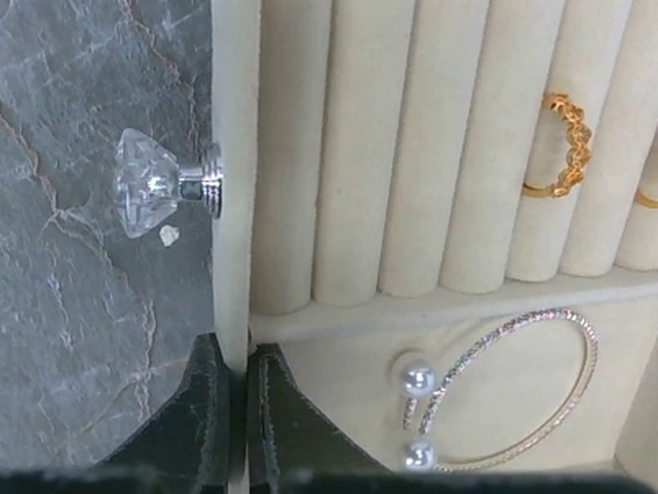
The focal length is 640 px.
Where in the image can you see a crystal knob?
(159, 182)

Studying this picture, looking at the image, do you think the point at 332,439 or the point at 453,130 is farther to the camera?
the point at 453,130

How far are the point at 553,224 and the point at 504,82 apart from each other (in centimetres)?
4.9

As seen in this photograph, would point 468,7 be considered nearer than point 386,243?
Yes

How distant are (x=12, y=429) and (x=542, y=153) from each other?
0.200 m

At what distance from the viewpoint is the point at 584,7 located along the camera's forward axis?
178 millimetres

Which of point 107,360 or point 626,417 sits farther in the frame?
point 626,417

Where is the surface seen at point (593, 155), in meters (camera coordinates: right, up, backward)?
(0.077, 0.027, -0.201)

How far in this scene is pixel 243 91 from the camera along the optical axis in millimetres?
114

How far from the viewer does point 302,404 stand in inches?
3.98

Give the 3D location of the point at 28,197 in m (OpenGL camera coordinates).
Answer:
(-0.091, 0.015, -0.186)

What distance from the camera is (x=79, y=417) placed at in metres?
0.227

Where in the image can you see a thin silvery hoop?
(517, 389)

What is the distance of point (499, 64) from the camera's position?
17.5 centimetres

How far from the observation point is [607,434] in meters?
0.247

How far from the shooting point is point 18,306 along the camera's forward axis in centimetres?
20.0

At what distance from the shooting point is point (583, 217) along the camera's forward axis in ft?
0.684

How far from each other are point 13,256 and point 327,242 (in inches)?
3.91

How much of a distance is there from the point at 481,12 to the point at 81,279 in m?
0.143
